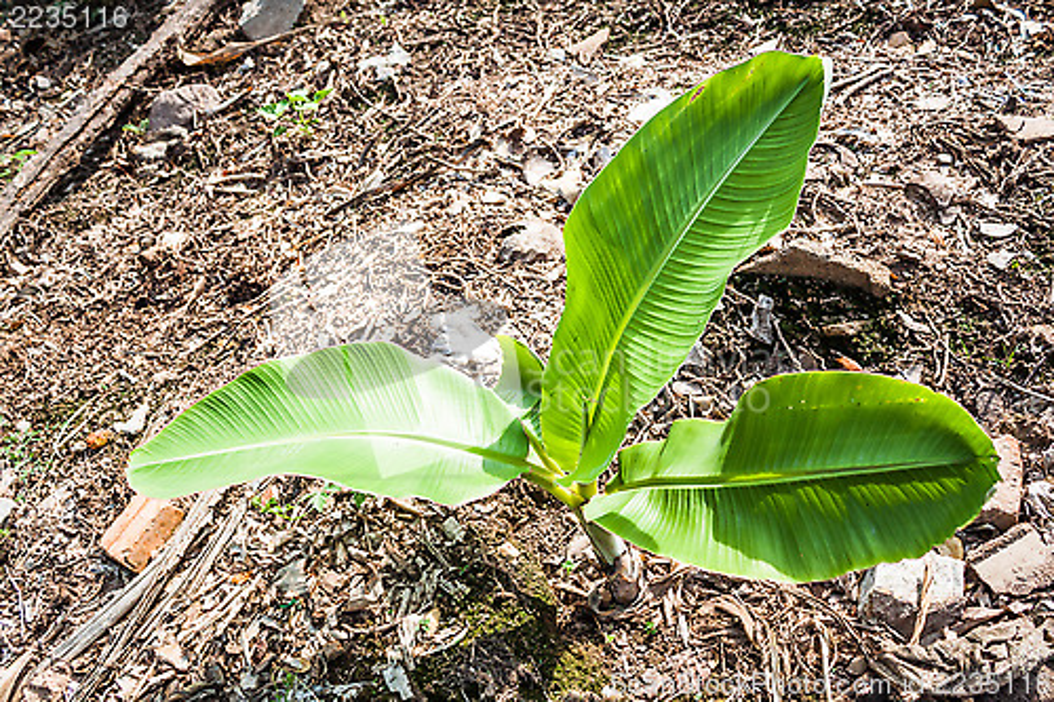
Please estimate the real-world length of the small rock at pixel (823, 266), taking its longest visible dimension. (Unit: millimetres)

153 mm.

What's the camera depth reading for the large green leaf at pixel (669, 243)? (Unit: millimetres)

695 mm.

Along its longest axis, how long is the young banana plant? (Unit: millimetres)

611 mm.

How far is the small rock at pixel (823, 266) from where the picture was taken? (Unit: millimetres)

952 mm.

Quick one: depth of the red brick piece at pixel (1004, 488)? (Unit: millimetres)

827 mm.

